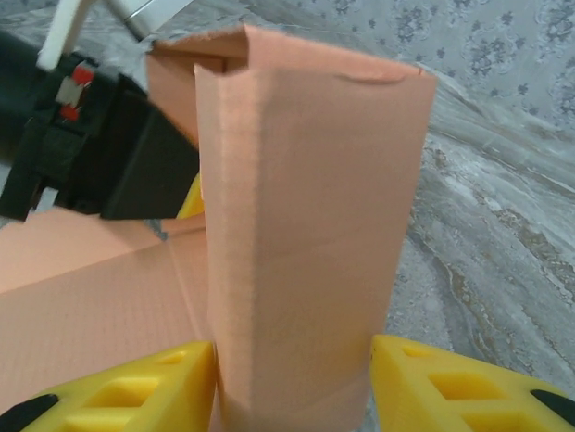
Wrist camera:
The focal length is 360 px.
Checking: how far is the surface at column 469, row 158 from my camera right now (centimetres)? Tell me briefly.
Estimated at 37.4 centimeters.
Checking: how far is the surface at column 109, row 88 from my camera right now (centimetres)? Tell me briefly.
Estimated at 13.9 centimeters.
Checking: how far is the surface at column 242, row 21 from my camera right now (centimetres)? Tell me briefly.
Estimated at 53.8 centimeters.
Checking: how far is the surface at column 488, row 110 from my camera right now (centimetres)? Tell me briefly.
Estimated at 43.8 centimeters.
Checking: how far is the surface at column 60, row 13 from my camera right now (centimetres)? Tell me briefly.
Estimated at 13.8 centimeters.
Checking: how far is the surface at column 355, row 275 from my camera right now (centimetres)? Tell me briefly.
Estimated at 8.4 centimeters.
